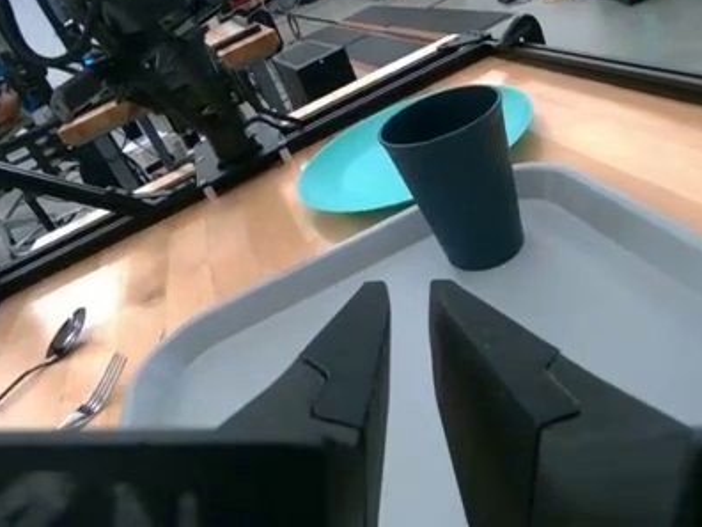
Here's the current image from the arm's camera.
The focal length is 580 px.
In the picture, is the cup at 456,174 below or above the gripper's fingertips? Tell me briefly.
The cup at 456,174 appears above the gripper's fingertips in the picture.
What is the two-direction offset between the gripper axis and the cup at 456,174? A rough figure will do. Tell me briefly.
Go 5 centimetres to the right and 5 centimetres down.
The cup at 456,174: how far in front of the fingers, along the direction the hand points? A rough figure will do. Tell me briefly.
24 centimetres ahead.
